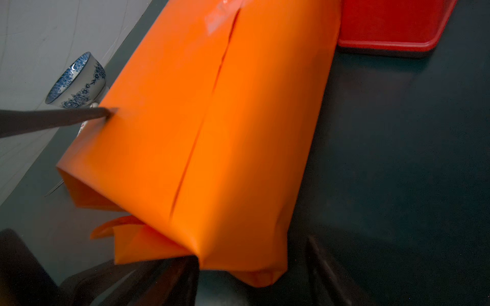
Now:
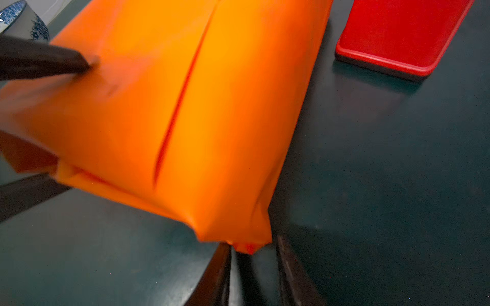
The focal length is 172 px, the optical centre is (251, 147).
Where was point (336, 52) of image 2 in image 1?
[340, 45]
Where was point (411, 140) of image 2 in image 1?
[422, 114]
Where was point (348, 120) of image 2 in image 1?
[357, 104]
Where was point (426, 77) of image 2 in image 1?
[430, 51]
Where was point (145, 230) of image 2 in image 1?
hidden
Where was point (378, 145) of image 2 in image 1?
[388, 123]
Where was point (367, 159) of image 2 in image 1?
[377, 137]
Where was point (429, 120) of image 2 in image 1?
[440, 93]
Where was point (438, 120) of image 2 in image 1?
[449, 92]
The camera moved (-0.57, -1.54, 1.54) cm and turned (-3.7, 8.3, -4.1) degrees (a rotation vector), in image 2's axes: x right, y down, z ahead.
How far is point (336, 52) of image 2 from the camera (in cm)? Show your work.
Same point in image 1: (340, 45)
Lens distortion: small, but non-square pixels can throw off triangulation
Depth ≈ 12.8 cm
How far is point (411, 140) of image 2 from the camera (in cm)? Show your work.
Same point in image 1: (422, 114)
Lens distortion: small
Corrected for the turn = (422, 114) rotated by (3.7, -8.3, 4.1) degrees = (382, 117)
Disparity in x = 382 − 411 = -29 px
Pixels from centre = 382 − 251 = 131 px
Depth = (focal length × move right − pixels from centre × move ahead) ÷ disparity = (172 × (-0.57) − 131 × 1.54) ÷ (-29) = (-98.04 − 201.74) ÷ (-29) = -299.78 ÷ (-29) = 10.3 cm
